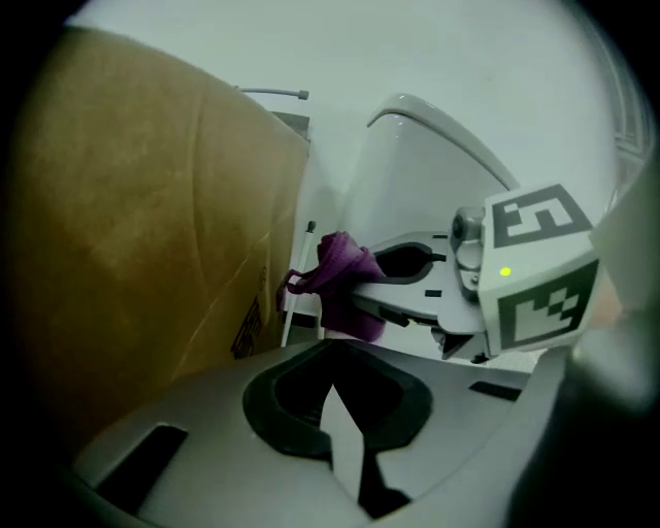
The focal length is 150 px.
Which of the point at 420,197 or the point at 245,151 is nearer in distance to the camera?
the point at 245,151

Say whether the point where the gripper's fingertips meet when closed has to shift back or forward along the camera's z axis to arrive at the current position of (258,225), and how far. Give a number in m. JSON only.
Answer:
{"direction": "forward", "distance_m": 0.039}

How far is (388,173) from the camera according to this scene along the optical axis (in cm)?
15.0

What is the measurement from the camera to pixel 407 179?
0.494 ft

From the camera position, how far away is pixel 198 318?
0.251 ft

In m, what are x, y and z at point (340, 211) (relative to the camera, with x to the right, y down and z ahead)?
(0.024, -0.131, 0.383)

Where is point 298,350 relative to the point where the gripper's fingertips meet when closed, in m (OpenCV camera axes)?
(-0.028, -0.001, -0.025)

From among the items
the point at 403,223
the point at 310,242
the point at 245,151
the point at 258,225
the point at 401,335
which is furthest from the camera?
the point at 310,242

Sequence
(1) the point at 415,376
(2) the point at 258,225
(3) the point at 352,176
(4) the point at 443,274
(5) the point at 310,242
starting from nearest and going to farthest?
(1) the point at 415,376
(4) the point at 443,274
(2) the point at 258,225
(3) the point at 352,176
(5) the point at 310,242

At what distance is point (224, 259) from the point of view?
98 millimetres

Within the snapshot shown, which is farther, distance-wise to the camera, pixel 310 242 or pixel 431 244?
pixel 310 242

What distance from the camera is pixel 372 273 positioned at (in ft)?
0.46

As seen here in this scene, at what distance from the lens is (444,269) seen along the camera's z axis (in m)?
0.10

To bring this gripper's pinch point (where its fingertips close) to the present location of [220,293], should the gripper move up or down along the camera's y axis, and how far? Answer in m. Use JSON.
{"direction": "up", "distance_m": 0.031}

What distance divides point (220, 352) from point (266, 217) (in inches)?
5.79

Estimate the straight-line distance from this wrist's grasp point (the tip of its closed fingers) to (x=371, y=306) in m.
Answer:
0.04

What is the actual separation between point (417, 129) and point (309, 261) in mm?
391

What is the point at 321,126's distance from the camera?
27.2 cm

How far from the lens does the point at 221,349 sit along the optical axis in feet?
0.37

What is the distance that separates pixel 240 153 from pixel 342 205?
1.056ft

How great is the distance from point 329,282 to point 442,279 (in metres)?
0.09

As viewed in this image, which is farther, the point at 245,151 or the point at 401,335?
the point at 401,335

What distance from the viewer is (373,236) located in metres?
0.19

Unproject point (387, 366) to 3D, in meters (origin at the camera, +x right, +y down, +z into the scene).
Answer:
(0.028, 0.051, 0.066)

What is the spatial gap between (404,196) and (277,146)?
145 millimetres

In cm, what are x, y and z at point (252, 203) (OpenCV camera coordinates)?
(-6.6, -5.0, 11.8)
